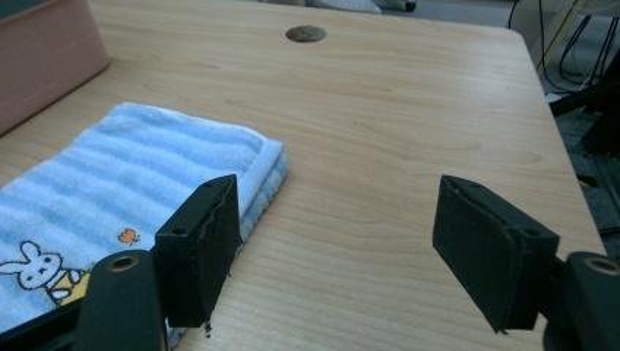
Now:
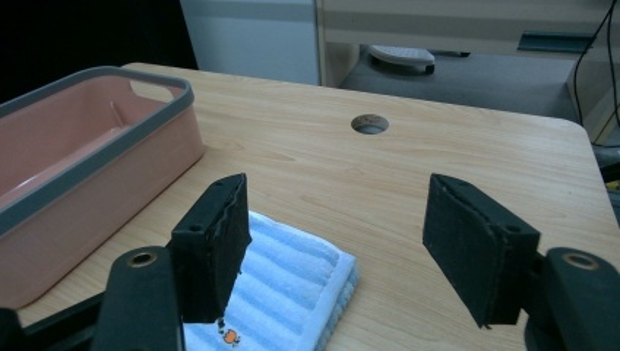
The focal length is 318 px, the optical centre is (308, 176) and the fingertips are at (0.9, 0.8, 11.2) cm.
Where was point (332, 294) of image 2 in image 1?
[254, 180]
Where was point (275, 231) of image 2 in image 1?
[190, 127]
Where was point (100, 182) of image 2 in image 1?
out of view
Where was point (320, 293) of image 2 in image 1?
[240, 179]
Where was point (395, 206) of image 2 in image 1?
[332, 105]
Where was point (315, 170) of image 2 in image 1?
[242, 76]
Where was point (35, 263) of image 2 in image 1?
out of view
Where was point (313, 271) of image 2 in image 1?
[232, 158]
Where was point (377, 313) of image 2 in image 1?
[309, 203]
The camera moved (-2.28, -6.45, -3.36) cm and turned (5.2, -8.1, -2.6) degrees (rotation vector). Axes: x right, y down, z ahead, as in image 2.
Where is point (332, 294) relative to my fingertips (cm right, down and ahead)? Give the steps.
Same point in image 1: (254, 180)
Lens distortion: small
With the camera's turn undone = (254, 180) rotated by (-5.2, 8.1, 2.6) degrees = (299, 207)
Disparity in y = 207 - 294 = -87 px
Pixels from centre = 207 - 176 = 31 px
Depth = (focal length × move down - pixels from centre × move ahead) / disparity = (318 × (-6.45) - 31 × (-3.36)) / (-87) = (-2051.1 - (-104.16)) / (-87) = -1946.94 / (-87) = 22.4 cm
Right of the camera = (x - centre x) × depth / focal length = (332 - 308) × 22.4 / 318 = 1.7 cm
Down from the camera = (y - centre y) × depth / focal length = (294 - 176) × 22.4 / 318 = 8.3 cm
From the fingertips = (right, down, depth) - fingertips = (1.7, 8.3, 22.4) - (0.9, 0.8, 11.2) = (0.8, 7.5, 11.2) cm
Between the fingers? no
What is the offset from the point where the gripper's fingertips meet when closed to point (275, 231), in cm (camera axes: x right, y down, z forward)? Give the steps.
Same point in image 1: (190, 127)
Lens distortion: small
With the camera's turn undone = (190, 127) rotated by (-5.2, 8.1, 2.6) degrees = (241, 154)
Disparity in y = 154 - 231 = -77 px
Pixels from centre = 154 - 176 = -22 px
Depth = (focal length × move down - pixels from centre × move ahead) / disparity = (318 × (-6.45) - (-22) × (-3.36)) / (-77) = (-2051.1 - 73.92) / (-77) = -2125.02 / (-77) = 27.6 cm
Right of the camera = (x - centre x) × depth / focal length = (275 - 308) × 27.6 / 318 = -2.9 cm
Down from the camera = (y - centre y) × depth / focal length = (231 - 176) × 27.6 / 318 = 4.8 cm
From the fingertips = (right, down, depth) - fingertips = (-2.9, 4.8, 27.6) - (0.9, 0.8, 11.2) = (-3.8, 4.0, 16.4) cm
Between the fingers? no
